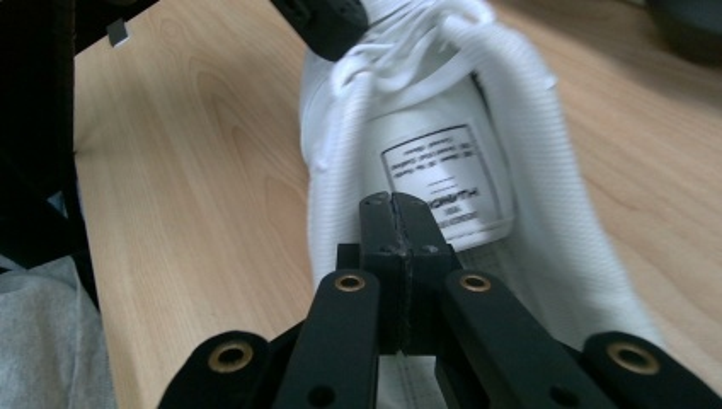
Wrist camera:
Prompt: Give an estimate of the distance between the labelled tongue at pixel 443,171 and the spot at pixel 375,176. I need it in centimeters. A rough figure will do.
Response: 2 centimeters

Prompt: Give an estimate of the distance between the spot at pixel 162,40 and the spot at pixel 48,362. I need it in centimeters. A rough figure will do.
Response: 30 centimeters

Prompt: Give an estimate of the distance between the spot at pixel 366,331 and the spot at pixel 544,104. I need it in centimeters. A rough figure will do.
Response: 7 centimeters

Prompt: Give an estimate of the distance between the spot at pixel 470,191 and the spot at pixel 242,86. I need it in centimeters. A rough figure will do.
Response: 24 centimeters

